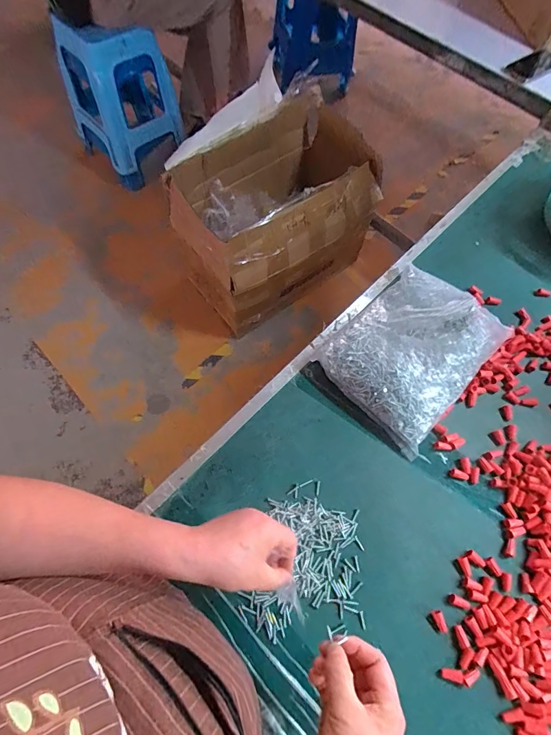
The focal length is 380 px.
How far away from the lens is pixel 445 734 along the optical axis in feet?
1.403

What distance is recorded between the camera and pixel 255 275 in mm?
1186

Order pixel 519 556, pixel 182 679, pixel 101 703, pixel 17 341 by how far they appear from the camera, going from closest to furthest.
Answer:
pixel 101 703 → pixel 182 679 → pixel 519 556 → pixel 17 341

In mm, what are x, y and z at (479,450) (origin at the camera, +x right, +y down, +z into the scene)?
(297, 122, 559)

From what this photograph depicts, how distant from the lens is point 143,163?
170.6 centimetres

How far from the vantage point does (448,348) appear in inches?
22.20

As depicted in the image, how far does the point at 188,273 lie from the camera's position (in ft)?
4.730

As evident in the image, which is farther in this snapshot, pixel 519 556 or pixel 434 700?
pixel 519 556

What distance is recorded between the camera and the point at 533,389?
60.4cm

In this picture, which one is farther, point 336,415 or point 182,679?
point 336,415

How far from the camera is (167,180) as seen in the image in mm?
1161

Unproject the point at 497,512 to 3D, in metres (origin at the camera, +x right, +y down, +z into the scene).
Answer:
(0.303, 0.198, 0.523)

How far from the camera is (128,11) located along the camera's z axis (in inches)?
54.51

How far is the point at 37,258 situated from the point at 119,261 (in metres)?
0.349

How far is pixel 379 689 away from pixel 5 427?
1383 millimetres

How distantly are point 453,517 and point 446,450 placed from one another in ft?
0.299

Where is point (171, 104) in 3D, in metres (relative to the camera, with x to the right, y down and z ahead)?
(-0.515, -1.303, 1.896)

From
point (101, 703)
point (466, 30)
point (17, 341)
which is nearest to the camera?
point (101, 703)

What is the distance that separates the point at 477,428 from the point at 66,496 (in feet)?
1.784

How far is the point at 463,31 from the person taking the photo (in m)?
1.171

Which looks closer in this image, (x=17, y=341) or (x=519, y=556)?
(x=519, y=556)

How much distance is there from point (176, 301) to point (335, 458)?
44.75 inches

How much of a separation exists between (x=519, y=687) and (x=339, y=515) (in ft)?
0.879
